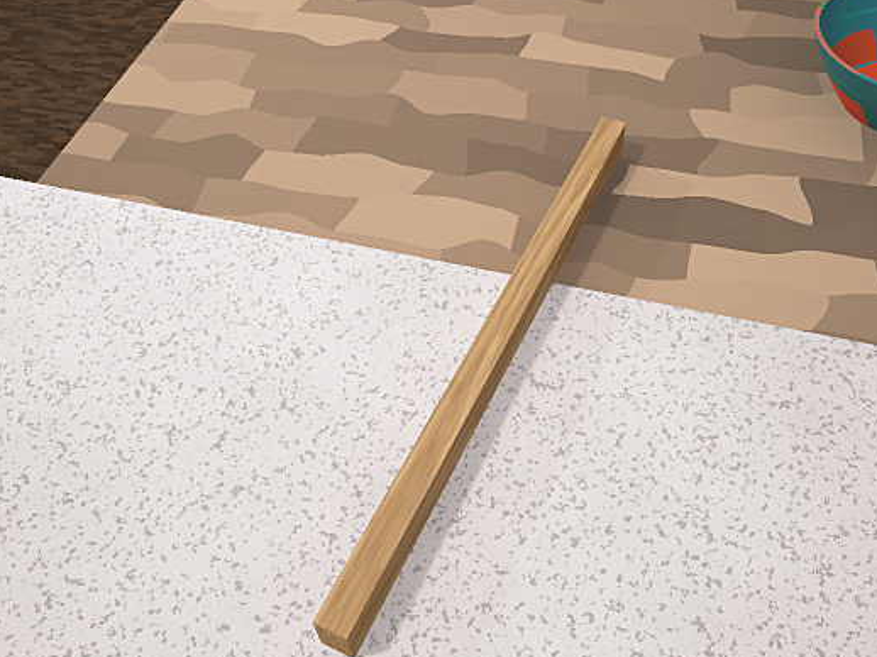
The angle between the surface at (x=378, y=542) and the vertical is 90 deg.
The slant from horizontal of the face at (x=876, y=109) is 59 deg.
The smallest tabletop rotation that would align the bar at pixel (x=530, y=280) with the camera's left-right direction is 64 deg.
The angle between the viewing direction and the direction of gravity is 38 deg.
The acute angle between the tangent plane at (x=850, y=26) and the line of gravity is 31 deg.
